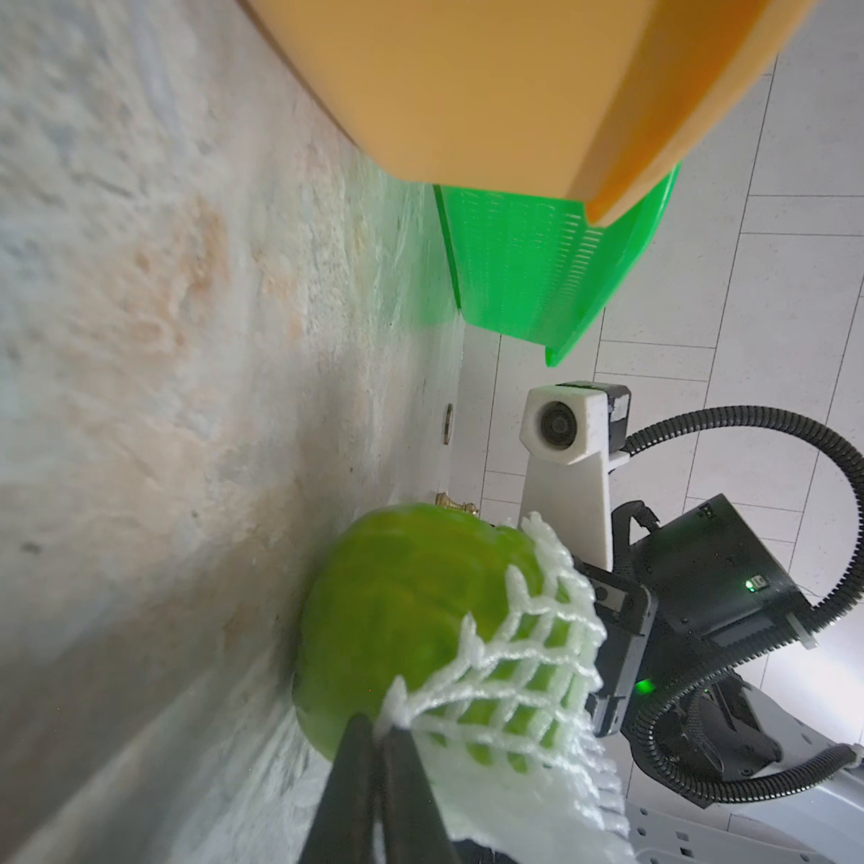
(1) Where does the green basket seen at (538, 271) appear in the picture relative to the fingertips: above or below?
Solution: Above
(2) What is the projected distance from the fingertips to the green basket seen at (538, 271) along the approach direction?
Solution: Approximately 236 mm
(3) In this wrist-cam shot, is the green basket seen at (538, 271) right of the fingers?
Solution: Yes
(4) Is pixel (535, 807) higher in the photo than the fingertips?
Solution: No
